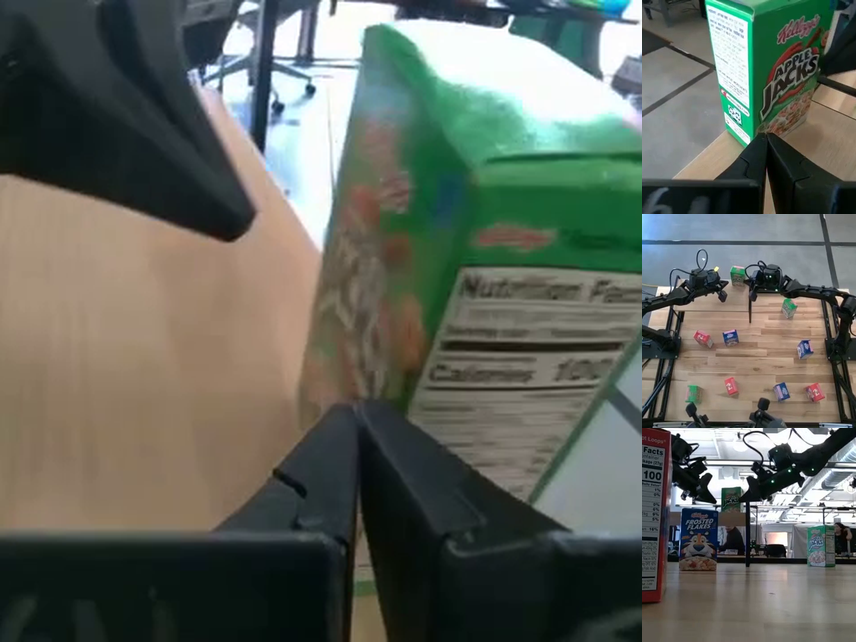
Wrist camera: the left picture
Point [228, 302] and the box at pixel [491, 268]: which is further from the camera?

Point [228, 302], I'd say.

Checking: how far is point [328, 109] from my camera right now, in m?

That's 3.161 meters.

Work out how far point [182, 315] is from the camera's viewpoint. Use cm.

I'd say 22.8 centimeters.

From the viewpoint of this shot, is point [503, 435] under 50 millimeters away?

no

